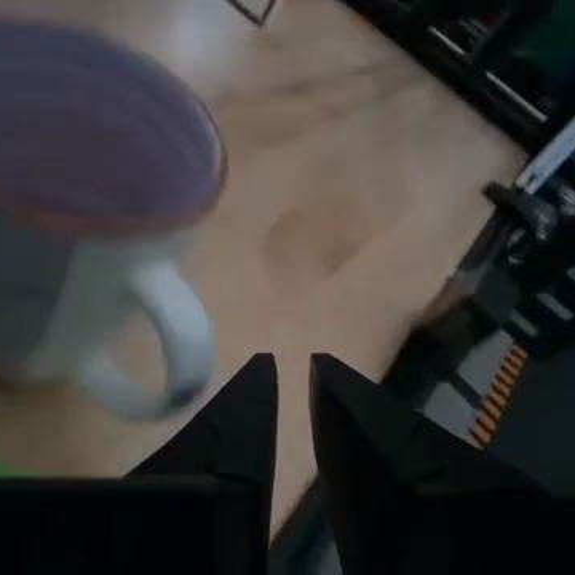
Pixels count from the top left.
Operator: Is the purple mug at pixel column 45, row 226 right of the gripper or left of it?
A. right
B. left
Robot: B.
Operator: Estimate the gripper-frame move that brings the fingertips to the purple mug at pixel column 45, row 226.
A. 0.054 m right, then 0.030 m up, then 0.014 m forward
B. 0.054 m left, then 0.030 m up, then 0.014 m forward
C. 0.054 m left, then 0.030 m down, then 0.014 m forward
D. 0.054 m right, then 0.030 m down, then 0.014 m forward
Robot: B.
